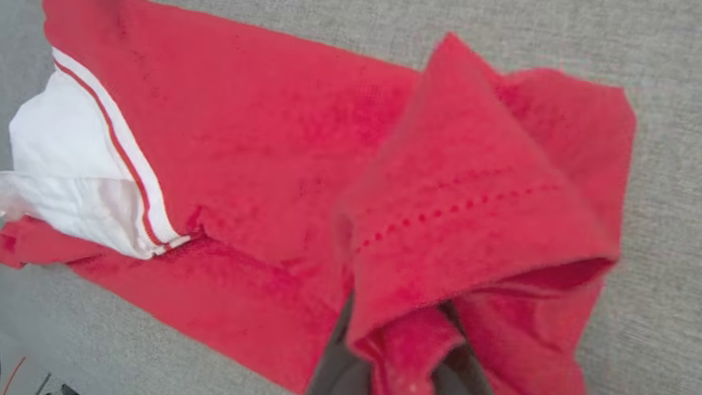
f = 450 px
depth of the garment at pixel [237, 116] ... 21.4cm
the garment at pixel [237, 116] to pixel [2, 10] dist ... 26.2cm
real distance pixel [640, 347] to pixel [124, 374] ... 25.6cm
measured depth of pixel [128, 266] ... 24.3cm
